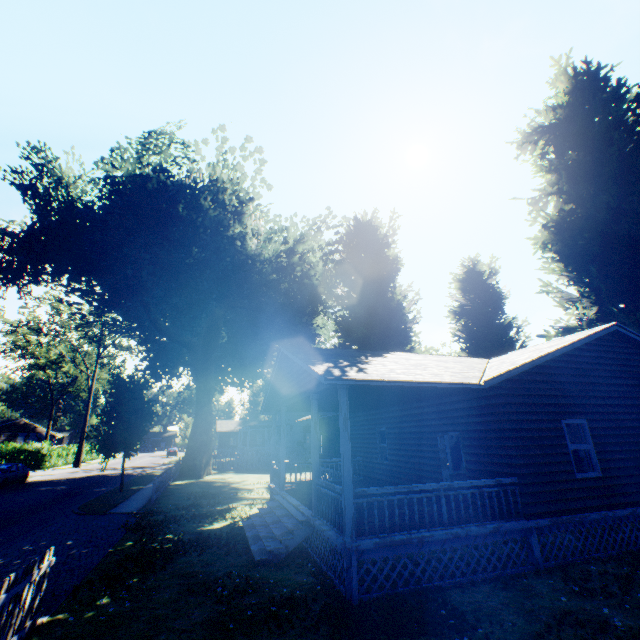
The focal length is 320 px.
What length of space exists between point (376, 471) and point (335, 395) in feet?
25.0

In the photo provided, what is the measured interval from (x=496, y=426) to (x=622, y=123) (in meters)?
19.3

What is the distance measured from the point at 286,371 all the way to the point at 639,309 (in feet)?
59.1

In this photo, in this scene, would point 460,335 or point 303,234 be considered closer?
point 303,234

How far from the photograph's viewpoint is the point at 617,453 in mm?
9922

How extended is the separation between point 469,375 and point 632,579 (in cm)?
552

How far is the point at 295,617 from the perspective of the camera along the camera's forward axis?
19.9 ft

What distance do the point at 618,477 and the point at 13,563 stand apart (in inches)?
691

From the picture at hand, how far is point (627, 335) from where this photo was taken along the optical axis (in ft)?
36.8

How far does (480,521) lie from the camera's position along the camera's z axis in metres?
7.97

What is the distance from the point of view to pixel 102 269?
25797 mm

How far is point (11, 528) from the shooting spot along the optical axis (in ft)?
41.4

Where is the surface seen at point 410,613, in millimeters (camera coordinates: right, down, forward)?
(1700, 5514, 6012)

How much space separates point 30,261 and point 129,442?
50.3 ft

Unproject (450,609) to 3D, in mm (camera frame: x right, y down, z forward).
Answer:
(2520, 5591, 6180)

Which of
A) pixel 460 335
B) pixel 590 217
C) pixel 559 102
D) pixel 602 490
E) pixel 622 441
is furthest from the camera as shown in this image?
pixel 460 335

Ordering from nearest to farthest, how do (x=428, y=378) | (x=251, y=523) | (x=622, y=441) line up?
1. (x=428, y=378)
2. (x=622, y=441)
3. (x=251, y=523)

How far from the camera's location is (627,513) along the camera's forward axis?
914 cm

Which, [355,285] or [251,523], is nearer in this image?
[251,523]

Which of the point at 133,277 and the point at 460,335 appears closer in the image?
the point at 133,277

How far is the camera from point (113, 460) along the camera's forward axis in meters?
52.2

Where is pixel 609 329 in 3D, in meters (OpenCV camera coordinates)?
(9.93, 0.33, 10.98)

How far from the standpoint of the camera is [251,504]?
16328 millimetres
